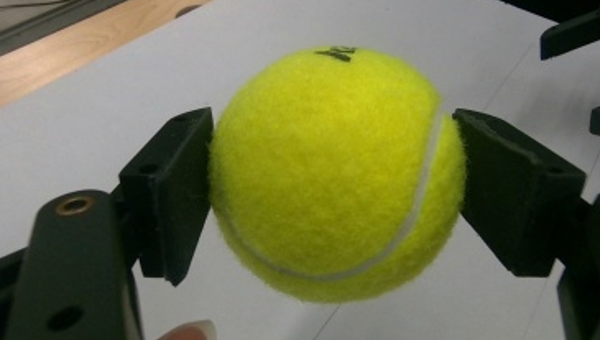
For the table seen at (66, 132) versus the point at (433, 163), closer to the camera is the point at (433, 163).
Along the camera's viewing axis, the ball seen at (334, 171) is 5.9 cm out.
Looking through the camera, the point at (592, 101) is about 32.7 cm away.
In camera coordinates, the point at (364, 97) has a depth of 6.2 cm.
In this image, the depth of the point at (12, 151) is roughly 26.3 cm.
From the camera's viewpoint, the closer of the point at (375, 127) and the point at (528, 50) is the point at (375, 127).
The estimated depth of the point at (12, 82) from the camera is 34.0 cm.
